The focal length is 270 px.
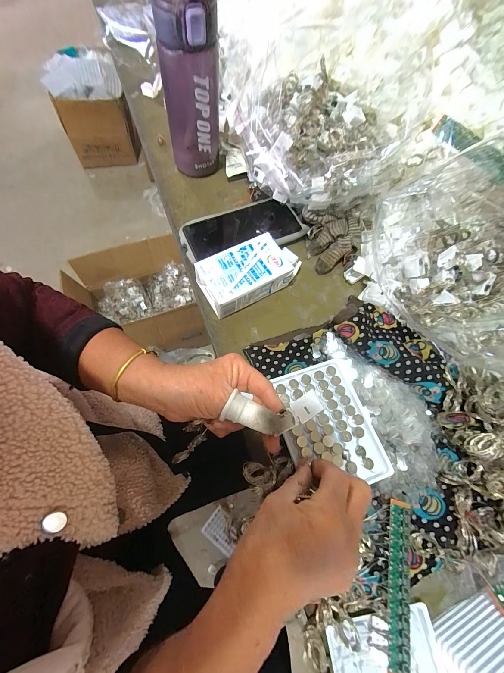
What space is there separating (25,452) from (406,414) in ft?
1.174

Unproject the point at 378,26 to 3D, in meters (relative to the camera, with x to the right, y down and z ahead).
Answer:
(0.176, -0.436, 0.401)

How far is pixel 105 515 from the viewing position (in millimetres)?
212

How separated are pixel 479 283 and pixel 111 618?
1.770 feet

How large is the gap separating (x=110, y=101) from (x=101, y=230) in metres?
0.509

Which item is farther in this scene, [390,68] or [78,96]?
[78,96]

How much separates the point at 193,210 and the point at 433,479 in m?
0.451

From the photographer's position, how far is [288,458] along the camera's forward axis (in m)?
0.284

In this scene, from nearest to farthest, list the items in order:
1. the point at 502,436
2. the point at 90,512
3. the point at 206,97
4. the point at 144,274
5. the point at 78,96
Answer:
the point at 90,512 < the point at 502,436 < the point at 206,97 < the point at 144,274 < the point at 78,96

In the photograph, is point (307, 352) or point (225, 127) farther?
point (225, 127)

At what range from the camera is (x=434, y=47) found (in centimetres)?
39.9

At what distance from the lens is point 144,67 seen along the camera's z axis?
0.456 m

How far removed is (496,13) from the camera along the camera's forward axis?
544mm

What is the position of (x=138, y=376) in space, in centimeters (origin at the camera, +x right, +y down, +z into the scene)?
(-10.7, 3.8, 24.8)

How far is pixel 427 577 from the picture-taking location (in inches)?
10.51

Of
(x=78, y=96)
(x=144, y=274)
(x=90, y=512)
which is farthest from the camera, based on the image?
(x=78, y=96)

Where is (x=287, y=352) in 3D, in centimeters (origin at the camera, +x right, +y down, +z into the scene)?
(4.1, 2.0, 33.3)

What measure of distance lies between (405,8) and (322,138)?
9.12 inches

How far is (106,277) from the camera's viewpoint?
928 millimetres

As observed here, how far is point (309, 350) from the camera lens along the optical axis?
1.112 ft

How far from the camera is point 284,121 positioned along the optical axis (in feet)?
1.195

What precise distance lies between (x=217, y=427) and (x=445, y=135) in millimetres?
474
